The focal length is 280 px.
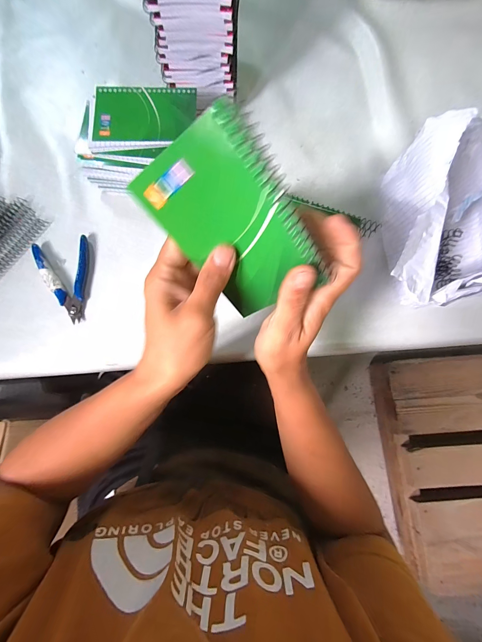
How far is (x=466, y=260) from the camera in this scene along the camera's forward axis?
36.4 cm

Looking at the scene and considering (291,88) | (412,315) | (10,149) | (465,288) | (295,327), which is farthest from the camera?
(291,88)

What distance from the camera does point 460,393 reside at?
37.46 inches

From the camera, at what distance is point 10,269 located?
37.6cm

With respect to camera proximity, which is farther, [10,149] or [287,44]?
[287,44]

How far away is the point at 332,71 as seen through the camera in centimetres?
45.4

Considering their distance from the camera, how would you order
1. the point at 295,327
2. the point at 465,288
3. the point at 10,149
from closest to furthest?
the point at 295,327
the point at 465,288
the point at 10,149

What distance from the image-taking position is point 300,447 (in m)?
0.26

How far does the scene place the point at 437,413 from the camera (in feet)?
3.10

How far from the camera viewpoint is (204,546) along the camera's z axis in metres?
0.24

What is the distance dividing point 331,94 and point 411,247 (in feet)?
1.15

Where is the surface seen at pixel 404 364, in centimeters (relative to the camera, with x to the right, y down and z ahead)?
(57.4, 15.1, 97.3)

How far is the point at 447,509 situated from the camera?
0.87 meters

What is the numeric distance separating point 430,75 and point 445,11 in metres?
0.14

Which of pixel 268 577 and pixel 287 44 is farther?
pixel 287 44

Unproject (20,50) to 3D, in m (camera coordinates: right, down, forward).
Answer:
(-0.360, -0.442, 0.450)

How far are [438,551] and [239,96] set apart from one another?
1.31 metres

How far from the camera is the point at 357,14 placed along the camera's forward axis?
47.4 cm

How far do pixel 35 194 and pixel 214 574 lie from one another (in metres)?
0.51

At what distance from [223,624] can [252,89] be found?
2.054 ft

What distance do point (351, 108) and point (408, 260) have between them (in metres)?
0.33

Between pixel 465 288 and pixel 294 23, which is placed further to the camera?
pixel 294 23

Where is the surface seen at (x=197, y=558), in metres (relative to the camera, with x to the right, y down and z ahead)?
(-0.036, 0.195, 0.229)
